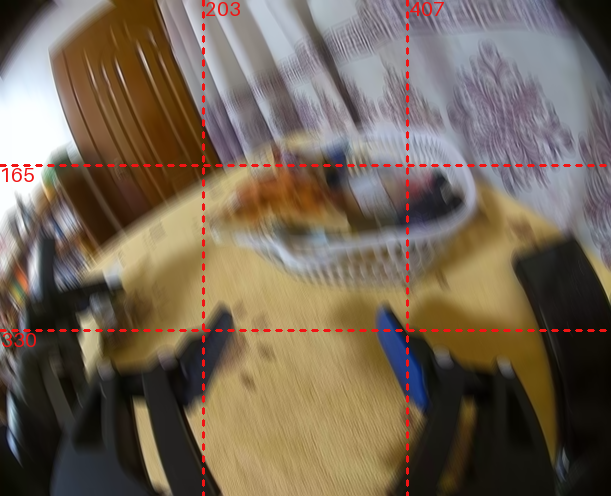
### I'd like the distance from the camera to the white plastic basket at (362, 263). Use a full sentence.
The distance between the lens and the white plastic basket at (362, 263) is 122 mm.

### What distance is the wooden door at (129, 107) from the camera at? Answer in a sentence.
The camera's distance to the wooden door at (129, 107) comes out to 852 mm.

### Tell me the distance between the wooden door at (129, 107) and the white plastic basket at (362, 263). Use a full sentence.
From the wooden door at (129, 107) to the white plastic basket at (362, 263) it is 1480 mm.

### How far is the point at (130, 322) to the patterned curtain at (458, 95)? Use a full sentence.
The distance separating the point at (130, 322) and the patterned curtain at (458, 95) is roughly 434 mm.

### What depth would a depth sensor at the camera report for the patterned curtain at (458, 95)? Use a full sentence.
Judging by eye, the patterned curtain at (458, 95) is 158 mm from the camera.

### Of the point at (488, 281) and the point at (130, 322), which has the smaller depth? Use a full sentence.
Of the point at (130, 322) and the point at (488, 281), the one nearer the lens is the point at (488, 281).

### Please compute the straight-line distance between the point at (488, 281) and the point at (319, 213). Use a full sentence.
Taking depth into account, the point at (488, 281) and the point at (319, 213) are 128 mm apart.

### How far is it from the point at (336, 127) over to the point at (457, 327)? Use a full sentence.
From the point at (336, 127) to the point at (457, 327) it is 442 mm.

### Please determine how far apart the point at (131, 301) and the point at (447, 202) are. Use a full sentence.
The vector from the point at (131, 301) to the point at (447, 202) has a length of 344 mm.

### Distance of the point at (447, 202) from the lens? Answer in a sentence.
The camera's distance to the point at (447, 202) comes out to 113 mm.

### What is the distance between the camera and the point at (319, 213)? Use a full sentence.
From where the picture was taken, the point at (319, 213) is about 125 mm away.

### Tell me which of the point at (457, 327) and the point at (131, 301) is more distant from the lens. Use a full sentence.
From the camera's viewpoint, the farther of the point at (457, 327) and the point at (131, 301) is the point at (131, 301).

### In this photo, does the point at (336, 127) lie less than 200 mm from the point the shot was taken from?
no

